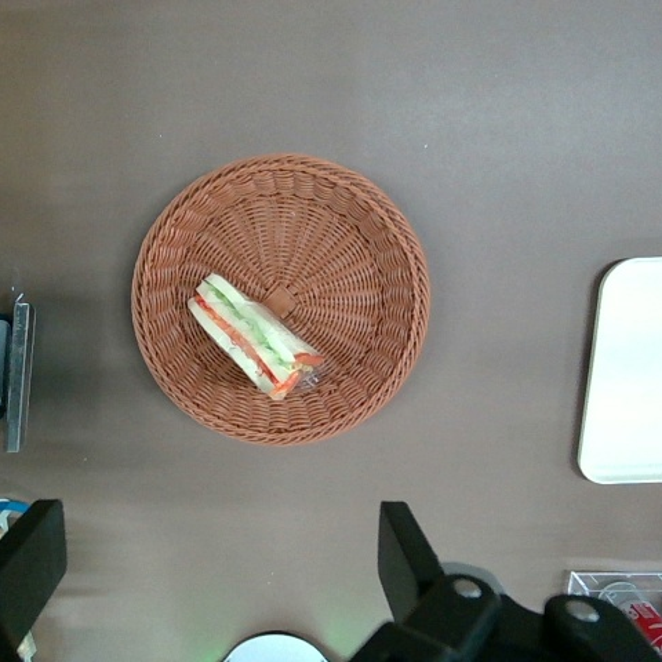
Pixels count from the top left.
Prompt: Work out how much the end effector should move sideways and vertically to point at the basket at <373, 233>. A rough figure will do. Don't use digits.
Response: right five inches, up four inches

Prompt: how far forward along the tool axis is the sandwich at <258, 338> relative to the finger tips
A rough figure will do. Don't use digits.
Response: thirteen inches

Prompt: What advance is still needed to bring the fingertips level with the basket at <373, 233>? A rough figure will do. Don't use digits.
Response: sixteen inches

